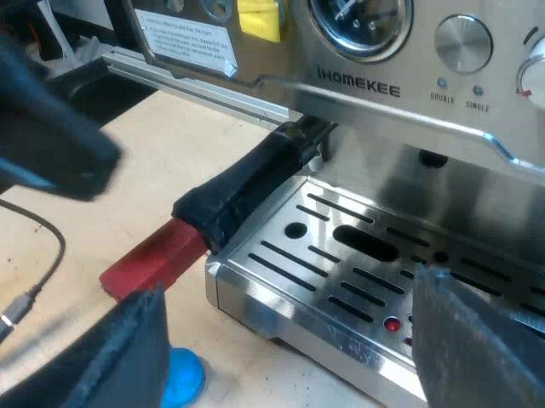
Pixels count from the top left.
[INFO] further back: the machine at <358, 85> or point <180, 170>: Point <180, 170>.
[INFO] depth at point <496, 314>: 9.2 cm.
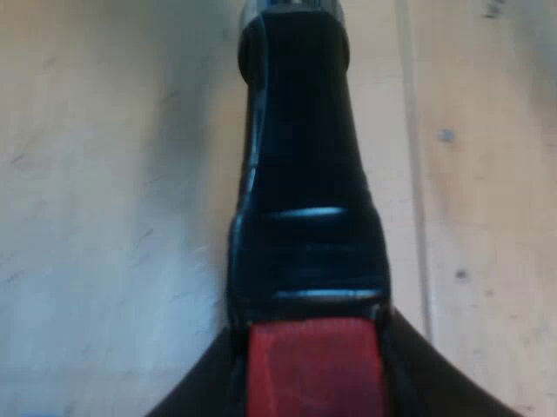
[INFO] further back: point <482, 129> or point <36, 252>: Point <482, 129>.
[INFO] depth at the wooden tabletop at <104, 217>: 23.1 cm.
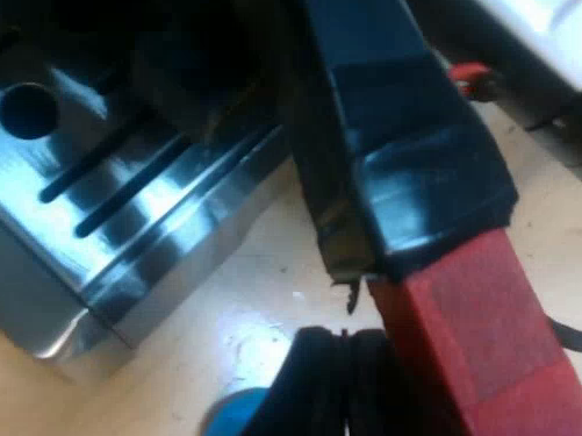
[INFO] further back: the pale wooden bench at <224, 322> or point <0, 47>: The pale wooden bench at <224, 322>.
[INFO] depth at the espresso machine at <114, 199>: 23.3 cm.
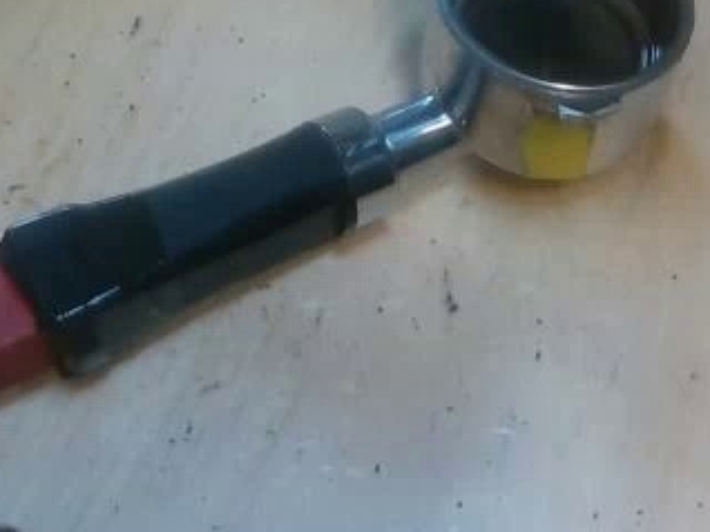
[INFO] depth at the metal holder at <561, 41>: 30.8 cm.
